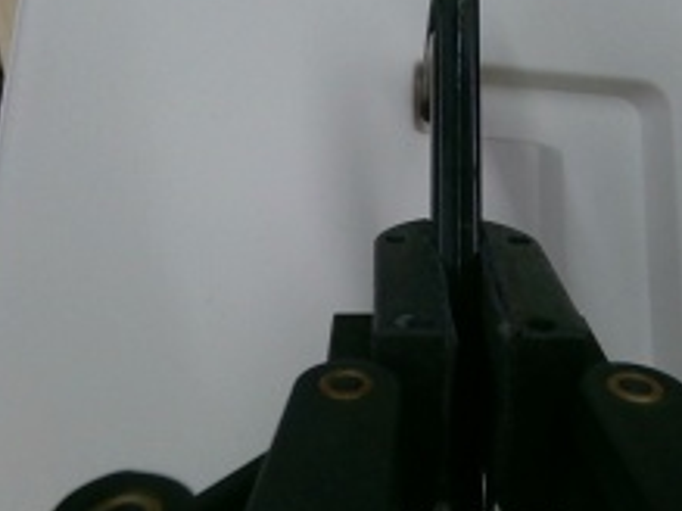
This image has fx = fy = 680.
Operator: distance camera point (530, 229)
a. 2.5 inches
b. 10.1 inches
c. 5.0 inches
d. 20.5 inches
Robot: c
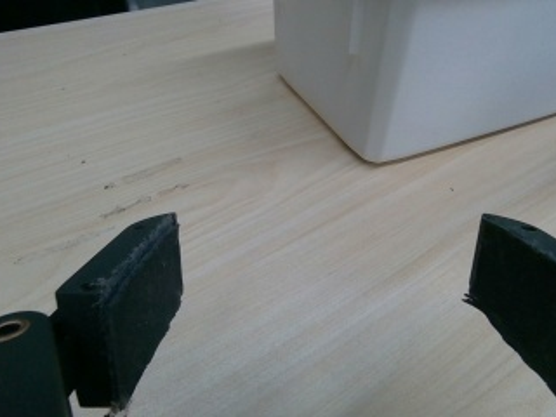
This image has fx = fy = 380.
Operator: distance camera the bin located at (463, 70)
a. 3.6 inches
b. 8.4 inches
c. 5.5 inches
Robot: b
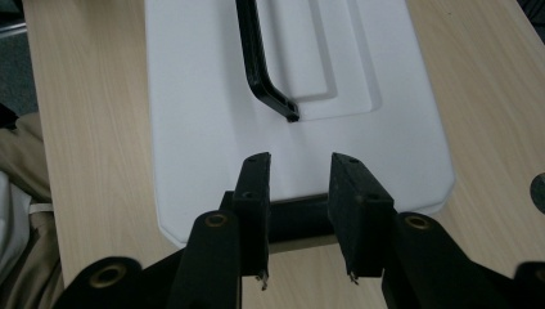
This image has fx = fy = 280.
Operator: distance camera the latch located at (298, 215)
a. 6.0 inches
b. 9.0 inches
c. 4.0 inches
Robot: a
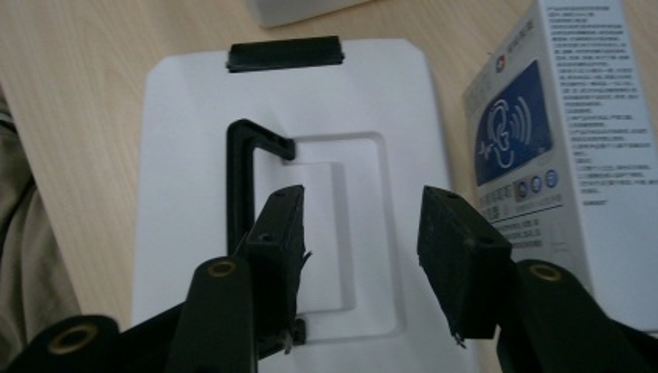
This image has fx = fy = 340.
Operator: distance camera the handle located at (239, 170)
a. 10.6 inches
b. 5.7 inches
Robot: b
